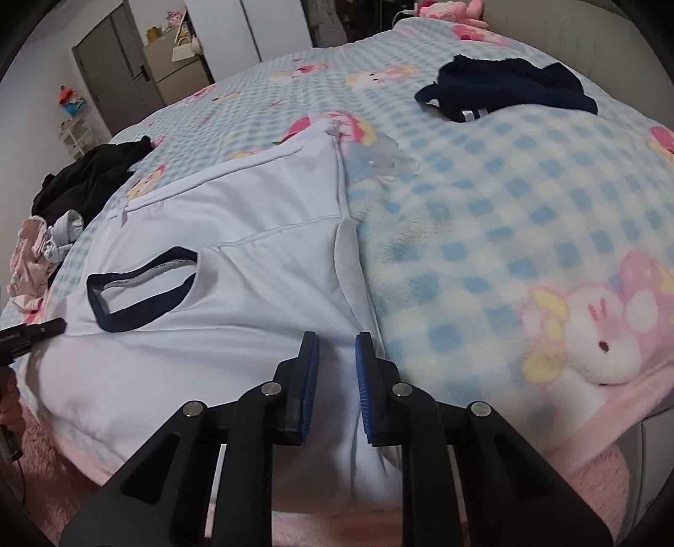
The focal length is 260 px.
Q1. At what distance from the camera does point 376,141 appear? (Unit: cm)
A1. 23.7

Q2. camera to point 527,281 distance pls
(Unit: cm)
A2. 10.7

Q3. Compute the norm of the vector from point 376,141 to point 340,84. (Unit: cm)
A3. 31.5

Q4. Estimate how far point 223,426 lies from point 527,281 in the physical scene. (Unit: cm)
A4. 14.6

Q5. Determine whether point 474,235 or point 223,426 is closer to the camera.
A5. point 223,426

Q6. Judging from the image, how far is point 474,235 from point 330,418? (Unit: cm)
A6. 12.7

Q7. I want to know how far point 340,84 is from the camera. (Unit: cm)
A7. 42.4

